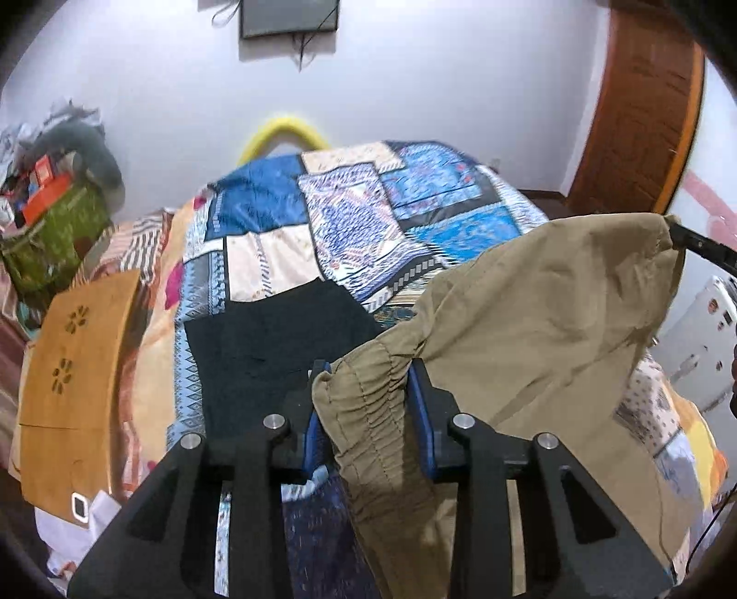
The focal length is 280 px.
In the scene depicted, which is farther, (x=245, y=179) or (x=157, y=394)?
(x=245, y=179)

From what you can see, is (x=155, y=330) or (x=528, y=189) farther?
(x=528, y=189)

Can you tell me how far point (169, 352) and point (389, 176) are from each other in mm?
519

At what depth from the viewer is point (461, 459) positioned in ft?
0.203

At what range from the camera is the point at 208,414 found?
27.3 cm

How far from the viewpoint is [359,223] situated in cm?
52.0

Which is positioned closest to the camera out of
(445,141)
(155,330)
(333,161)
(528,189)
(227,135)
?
(155,330)

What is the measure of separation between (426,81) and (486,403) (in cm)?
148.6

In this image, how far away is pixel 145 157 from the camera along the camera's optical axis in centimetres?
89.3

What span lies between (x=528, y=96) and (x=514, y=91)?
0.437 ft

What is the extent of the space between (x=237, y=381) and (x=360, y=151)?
54.1 cm

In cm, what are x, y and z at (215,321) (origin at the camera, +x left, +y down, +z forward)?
(21.4, 3.3, 35.1)

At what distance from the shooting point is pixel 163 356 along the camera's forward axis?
311 mm

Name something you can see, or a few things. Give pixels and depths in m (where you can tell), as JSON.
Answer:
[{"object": "wooden lap table", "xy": [69, 378]}, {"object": "gathered elastic waistband", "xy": [373, 414], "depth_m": 0.099}, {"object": "patchwork quilt", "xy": [349, 216], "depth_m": 0.517}, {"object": "dark folded garment", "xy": [276, 341], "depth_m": 0.353}]

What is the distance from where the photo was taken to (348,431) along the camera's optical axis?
9.3cm

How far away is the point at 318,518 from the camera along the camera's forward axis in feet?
0.639

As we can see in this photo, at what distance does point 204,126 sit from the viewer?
928 mm

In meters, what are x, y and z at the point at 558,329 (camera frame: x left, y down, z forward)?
(-0.110, 0.019, 0.138)
